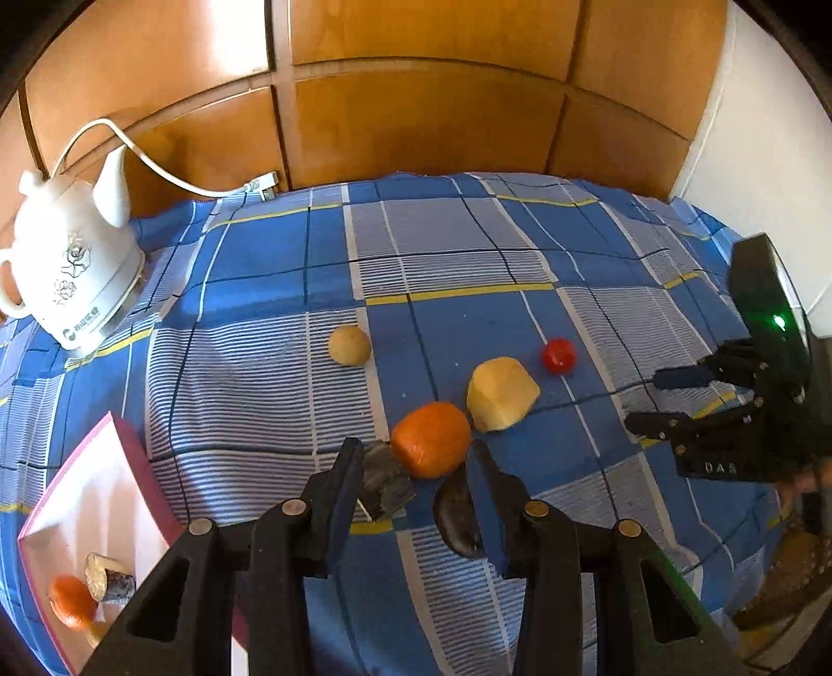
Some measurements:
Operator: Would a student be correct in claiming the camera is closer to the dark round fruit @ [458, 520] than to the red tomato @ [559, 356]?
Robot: Yes.
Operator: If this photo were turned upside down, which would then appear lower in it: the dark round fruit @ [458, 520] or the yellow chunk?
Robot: The yellow chunk.
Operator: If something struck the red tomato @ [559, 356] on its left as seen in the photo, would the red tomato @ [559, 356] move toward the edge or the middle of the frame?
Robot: The edge.
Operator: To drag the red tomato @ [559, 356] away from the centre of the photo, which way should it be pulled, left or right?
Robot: Right.
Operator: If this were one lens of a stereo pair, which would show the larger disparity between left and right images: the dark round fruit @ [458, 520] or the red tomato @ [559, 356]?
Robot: The dark round fruit.
